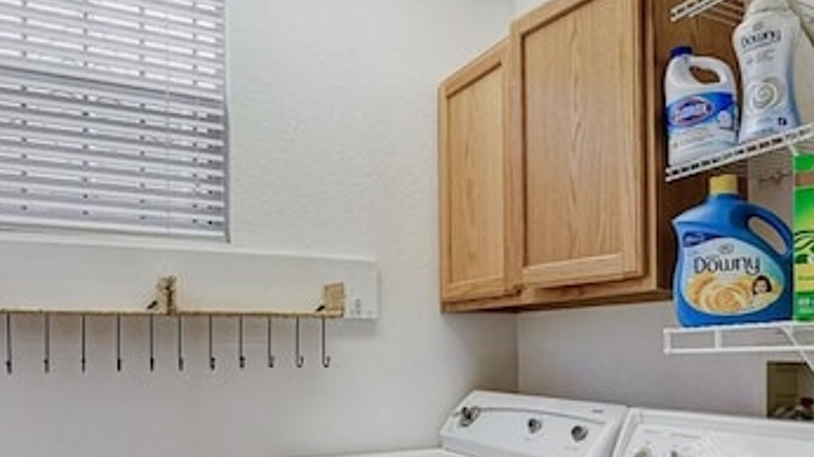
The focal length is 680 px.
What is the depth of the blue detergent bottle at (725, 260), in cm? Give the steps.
Opposite edges: (732, 174), (732, 324)
Real size ~ 30.6 cm
Apparent size = 324 - 174 = 150 px
Depth = focal length * real size / apparent size = 680 * 30.6 / 150 = 138.7 cm
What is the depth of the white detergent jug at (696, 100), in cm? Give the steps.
Opposite edges: (682, 46), (690, 165)
Real size ~ 25.2 cm
Apparent size = sqrt((690 - 682)**2 + (165 - 46)**2) = 119 px
Depth = focal length * real size / apparent size = 680 * 25.2 / 119 = 144.0 cm
